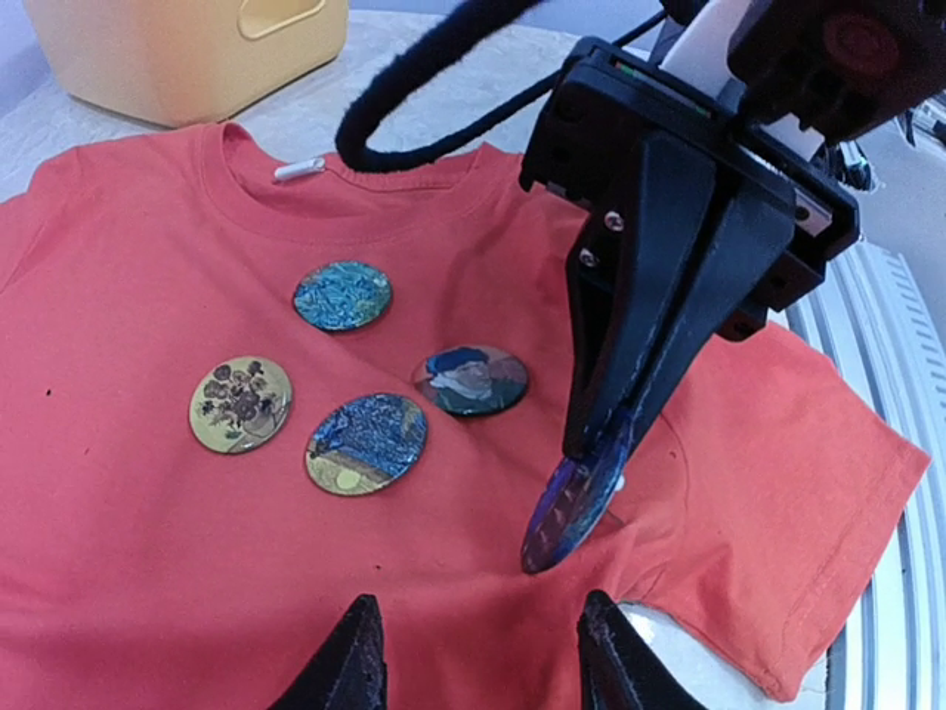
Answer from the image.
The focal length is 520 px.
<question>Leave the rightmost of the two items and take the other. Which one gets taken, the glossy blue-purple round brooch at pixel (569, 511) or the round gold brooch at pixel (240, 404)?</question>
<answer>the round gold brooch</answer>
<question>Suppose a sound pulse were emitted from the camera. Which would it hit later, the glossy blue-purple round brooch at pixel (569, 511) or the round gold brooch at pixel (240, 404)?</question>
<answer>the round gold brooch</answer>
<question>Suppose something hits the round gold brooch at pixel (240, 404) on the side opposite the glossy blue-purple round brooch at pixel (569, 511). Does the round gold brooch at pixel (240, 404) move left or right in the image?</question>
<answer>right</answer>
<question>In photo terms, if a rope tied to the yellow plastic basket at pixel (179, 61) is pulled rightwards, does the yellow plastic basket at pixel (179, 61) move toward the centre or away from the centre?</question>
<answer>toward the centre</answer>
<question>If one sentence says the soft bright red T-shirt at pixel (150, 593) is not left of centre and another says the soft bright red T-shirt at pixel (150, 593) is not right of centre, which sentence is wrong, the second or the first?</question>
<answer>the first</answer>
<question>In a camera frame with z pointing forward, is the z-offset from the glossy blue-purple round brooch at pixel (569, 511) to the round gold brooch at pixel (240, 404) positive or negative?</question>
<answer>positive</answer>
